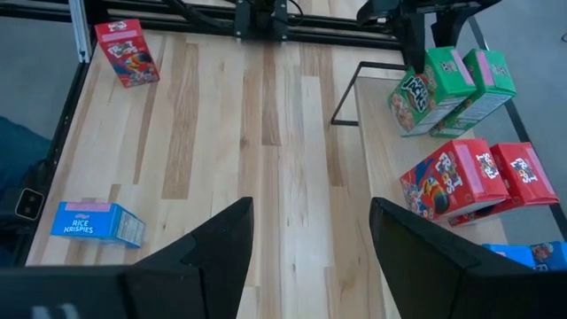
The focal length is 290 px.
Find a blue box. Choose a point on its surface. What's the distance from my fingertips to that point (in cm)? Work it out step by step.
Where the fingertips would meet: pixel (313, 210), depth ≈ 10.9 cm
Blue box: pixel (101, 221), depth ≈ 36.6 cm
Ahead = object depth - fingertip depth = 36.6 - 10.9 = 25.7 cm
Right of the fingertips ≈ -24.8 cm
Down from the fingertips ≈ 5.9 cm
Distance = √(ahead² + right² + down²) = √(25.7² + (-24.8)² + 5.9²) = 36.2 cm
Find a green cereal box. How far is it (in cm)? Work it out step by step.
Location: (430, 92)
Edge pixels: (395, 119), (461, 61)
Size in the image = √((461 - 395)² + (119 - 61)²) = 88 px
Actual size ≈ 12.4 cm
Distance = focal length · actual size / size in the image = 290 · 12.4 / 88 = 40.9 cm
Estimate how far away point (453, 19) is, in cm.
37.2
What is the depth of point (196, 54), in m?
0.645
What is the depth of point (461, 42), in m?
2.049
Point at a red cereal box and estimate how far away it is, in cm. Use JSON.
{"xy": [528, 185], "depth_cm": 29.8}
